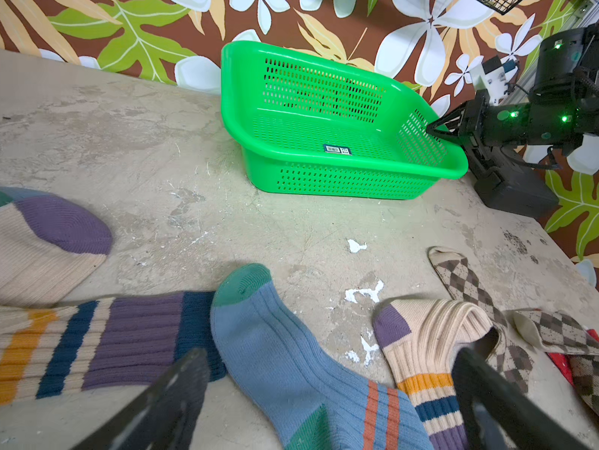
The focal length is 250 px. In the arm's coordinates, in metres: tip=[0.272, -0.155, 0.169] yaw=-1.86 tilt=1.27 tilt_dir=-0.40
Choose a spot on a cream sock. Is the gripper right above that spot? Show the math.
Cream sock: at (74, 342)
Going straight down, the gripper lands at: (263, 430)
Offset right in the image ≈ -0.150 m
Offset up in the image ≈ 0.040 m
Image right, in the arm's axes = (cos(yaw), sin(yaw)) = (cos(-1.86), sin(-1.86)) = (-0.285, -0.958)
Image up, in the arm's axes = (-sin(yaw), cos(yaw)) = (0.958, -0.285)
Move = offset right · image right + offset up · image up = -0.150 · (-0.285, -0.958) + 0.040 · (0.958, -0.285) = (0.081, 0.132) m
Goal = tip + move = (0.272, -0.155) + (0.081, 0.132) = (0.353, -0.023) m
Distance to move = √(0.081² + 0.132²) = 0.155 m
Lined up (within 0.02 m)? 0.155 ≥ 0.02, so no
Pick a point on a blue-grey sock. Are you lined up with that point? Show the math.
Blue-grey sock: at (288, 362)
Going straight down, the gripper lands at: (263, 430)
Offset right in the image ≈ 0.011 m
Offset up in the image ≈ 0.043 m
Image right, in the arm's axes = (cos(yaw), sin(yaw)) = (cos(-1.86), sin(-1.86)) = (-0.285, -0.958)
Image up, in the arm's axes = (-sin(yaw), cos(yaw)) = (0.958, -0.285)
Move = offset right · image right + offset up · image up = 0.011 · (-0.285, -0.958) + 0.043 · (0.958, -0.285) = (0.038, -0.023) m
Goal = tip + move = (0.272, -0.155) + (0.038, -0.023) = (0.310, -0.178) m
Distance to move = √(0.038² + (-0.023)²) = 0.044 m
Lined up (within 0.02 m)? 0.044 ≥ 0.02, so no
